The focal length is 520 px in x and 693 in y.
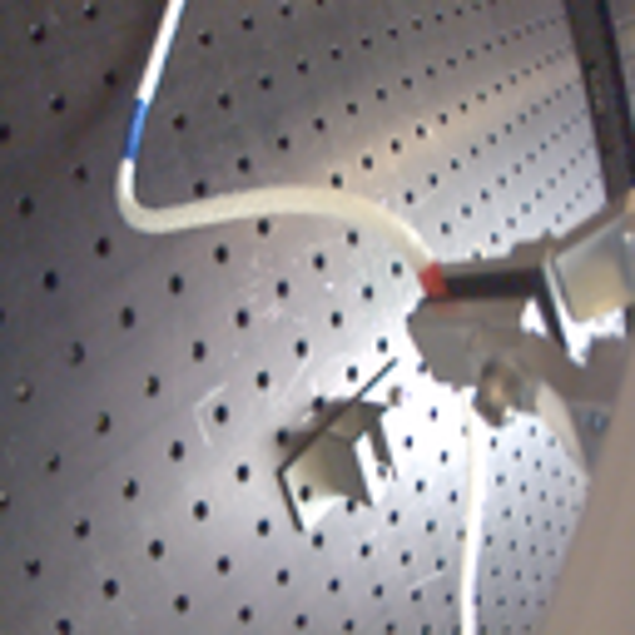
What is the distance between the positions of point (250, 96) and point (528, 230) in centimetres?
24.3

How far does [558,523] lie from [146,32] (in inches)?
16.81

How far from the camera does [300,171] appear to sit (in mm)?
258

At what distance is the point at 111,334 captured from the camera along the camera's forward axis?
0.20 m

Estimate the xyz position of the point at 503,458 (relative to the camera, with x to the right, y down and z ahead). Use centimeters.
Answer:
(13.4, 7.7, 36.6)

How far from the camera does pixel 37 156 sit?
183mm

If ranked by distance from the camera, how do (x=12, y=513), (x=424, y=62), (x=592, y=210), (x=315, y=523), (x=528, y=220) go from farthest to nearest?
(x=592, y=210)
(x=528, y=220)
(x=424, y=62)
(x=315, y=523)
(x=12, y=513)

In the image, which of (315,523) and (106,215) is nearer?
(106,215)

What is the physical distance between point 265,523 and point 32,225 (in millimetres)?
151

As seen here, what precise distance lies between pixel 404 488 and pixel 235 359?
0.416ft

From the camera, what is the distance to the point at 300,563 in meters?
0.26

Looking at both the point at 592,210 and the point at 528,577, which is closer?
the point at 528,577

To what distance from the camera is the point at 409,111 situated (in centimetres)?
30.4

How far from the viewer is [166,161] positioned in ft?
0.71

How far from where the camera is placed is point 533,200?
388 millimetres

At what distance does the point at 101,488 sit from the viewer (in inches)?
7.89

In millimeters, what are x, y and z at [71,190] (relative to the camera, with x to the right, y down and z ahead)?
(-101, -40, 192)
